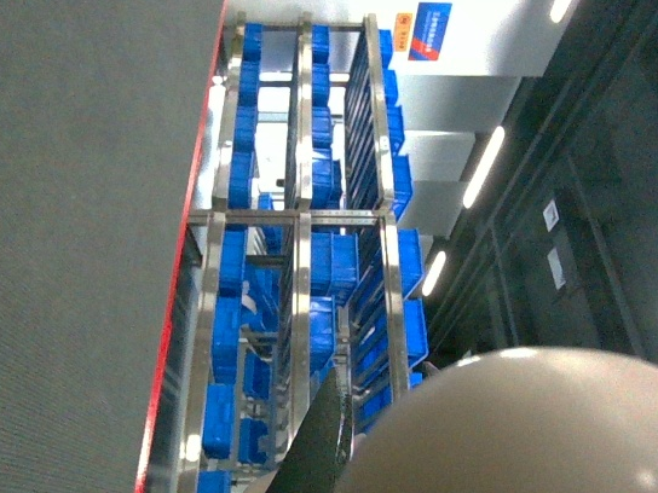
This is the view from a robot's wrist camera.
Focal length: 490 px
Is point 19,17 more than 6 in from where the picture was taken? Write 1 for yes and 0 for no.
1

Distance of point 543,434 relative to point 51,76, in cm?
About 33.4 cm, straight-line.

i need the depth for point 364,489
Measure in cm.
Close to 7.3 cm.

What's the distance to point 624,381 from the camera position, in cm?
I'd say 7.1 cm.

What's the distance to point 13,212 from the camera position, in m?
About 0.262 m.

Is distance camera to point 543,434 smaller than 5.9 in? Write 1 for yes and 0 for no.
1

